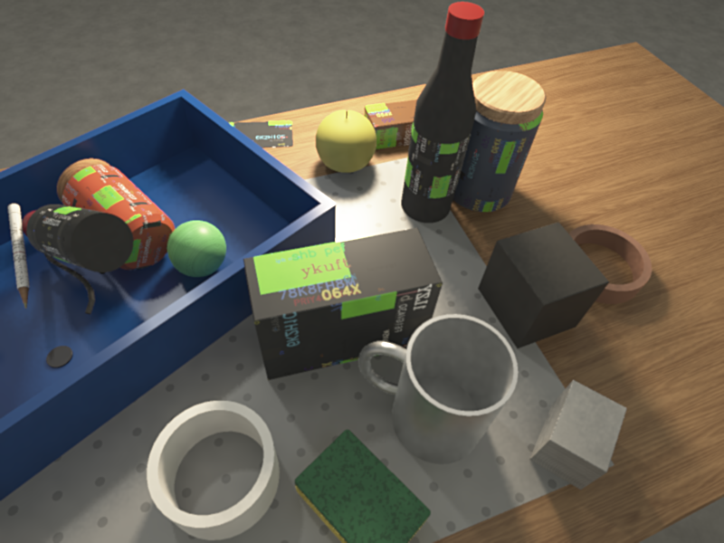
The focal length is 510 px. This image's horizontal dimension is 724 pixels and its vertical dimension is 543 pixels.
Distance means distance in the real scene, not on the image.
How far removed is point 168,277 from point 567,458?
0.408 m

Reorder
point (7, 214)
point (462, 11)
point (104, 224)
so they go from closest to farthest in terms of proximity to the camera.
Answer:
1. point (104, 224)
2. point (462, 11)
3. point (7, 214)

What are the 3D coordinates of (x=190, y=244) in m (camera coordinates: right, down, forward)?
(-0.164, -0.026, 0.484)

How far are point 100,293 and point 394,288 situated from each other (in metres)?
0.306

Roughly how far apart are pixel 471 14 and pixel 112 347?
1.302 feet

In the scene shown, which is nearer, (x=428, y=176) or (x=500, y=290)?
(x=500, y=290)

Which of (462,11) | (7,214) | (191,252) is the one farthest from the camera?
(7,214)

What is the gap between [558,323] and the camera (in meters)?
0.485

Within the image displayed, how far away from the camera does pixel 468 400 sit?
0.457 m

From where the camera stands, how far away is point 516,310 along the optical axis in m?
0.477

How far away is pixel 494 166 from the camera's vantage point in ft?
1.787

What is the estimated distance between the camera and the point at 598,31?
213.9cm

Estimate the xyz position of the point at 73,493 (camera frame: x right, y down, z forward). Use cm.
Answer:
(-22.7, 17.5, 39.8)

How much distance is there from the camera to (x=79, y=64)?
1806 millimetres

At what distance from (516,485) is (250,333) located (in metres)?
0.274

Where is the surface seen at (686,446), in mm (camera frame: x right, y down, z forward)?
(286, 154, 446)

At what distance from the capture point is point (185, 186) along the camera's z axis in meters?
0.604

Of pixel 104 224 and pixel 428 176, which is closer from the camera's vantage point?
pixel 104 224

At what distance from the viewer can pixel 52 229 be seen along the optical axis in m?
0.405

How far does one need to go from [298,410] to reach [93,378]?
166 mm

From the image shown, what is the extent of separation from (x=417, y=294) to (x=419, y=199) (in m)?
0.182

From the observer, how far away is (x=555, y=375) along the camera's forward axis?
0.481m

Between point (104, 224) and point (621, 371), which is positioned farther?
point (621, 371)
